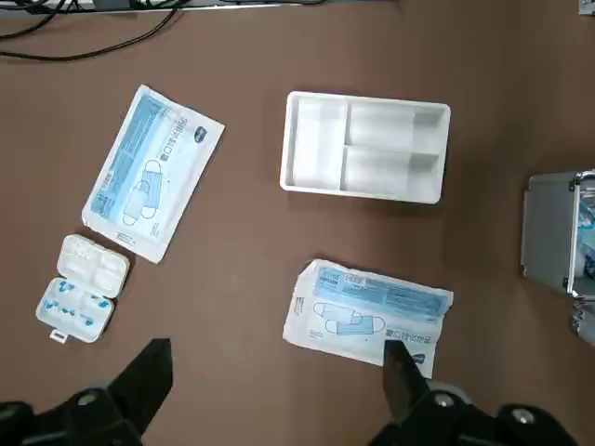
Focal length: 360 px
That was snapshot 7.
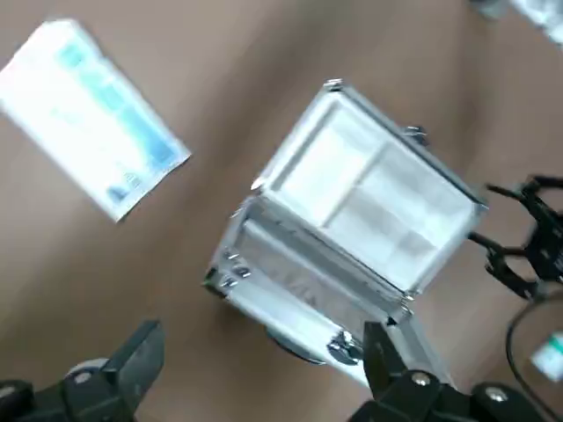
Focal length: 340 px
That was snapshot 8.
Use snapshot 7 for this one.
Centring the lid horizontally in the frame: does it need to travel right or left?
right
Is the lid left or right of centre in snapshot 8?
right
